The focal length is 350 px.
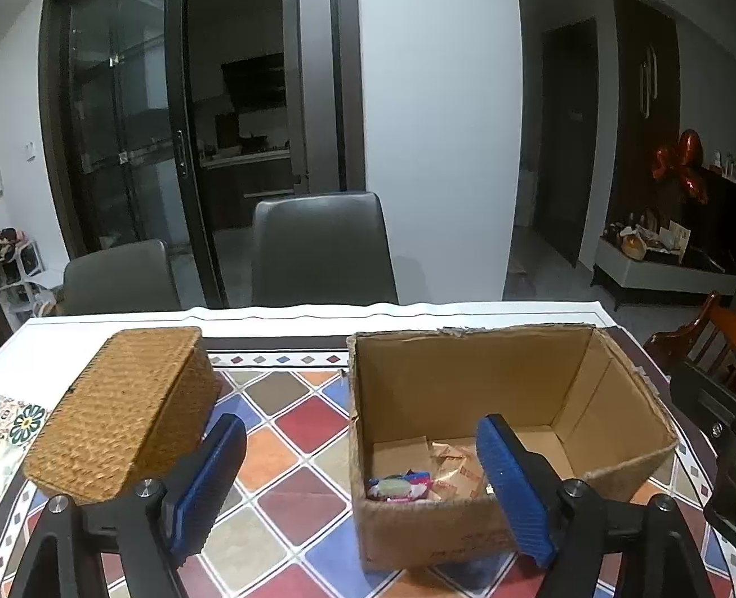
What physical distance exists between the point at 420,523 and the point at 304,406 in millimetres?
269

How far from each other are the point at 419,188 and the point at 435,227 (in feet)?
0.566

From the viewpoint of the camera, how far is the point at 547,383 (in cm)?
30.8

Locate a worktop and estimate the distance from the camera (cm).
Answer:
(303, 501), 29.1 cm

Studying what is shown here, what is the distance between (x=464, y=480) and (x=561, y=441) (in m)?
0.144

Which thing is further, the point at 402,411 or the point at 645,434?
the point at 402,411

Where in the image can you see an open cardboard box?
[506, 411]

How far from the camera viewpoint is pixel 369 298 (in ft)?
3.238

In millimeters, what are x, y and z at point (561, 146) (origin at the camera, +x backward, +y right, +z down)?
(-2571, 1742, -1417)

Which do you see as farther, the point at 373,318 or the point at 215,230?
the point at 215,230

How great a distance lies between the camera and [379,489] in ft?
0.824

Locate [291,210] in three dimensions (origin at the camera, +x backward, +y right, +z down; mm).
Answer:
(-944, -213, -251)

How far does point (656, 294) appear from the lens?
1.905 metres

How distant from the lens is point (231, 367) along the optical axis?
474mm

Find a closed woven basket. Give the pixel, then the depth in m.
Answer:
[129, 411], 0.272 m

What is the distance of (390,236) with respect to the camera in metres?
1.345

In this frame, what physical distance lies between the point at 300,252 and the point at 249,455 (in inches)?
26.92

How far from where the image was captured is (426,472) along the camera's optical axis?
0.893ft

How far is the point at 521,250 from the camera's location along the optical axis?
276.6 centimetres

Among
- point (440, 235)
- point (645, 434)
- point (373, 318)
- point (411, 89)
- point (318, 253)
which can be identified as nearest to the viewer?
point (645, 434)
